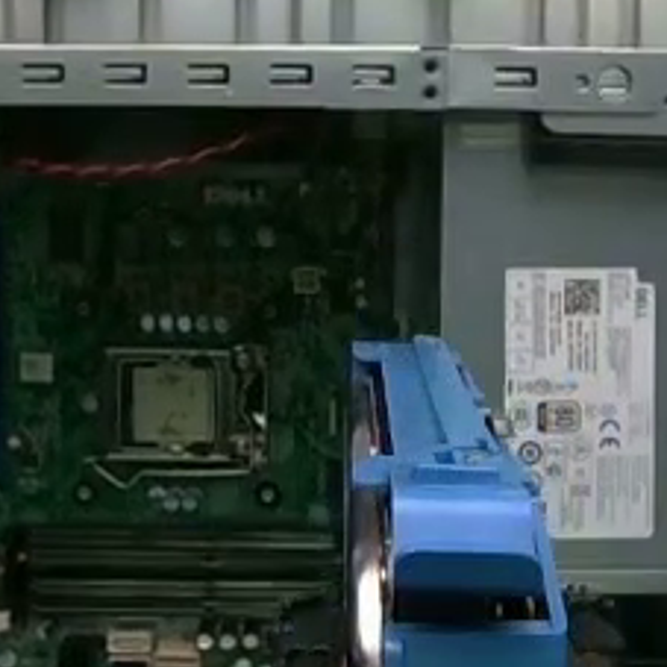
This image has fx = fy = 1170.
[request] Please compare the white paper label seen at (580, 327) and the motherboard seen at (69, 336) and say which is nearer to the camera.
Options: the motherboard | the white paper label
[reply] the white paper label
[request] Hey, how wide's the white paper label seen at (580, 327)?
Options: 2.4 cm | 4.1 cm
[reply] 4.1 cm
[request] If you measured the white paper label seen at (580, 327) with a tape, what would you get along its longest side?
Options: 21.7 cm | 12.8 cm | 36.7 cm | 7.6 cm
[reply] 7.6 cm
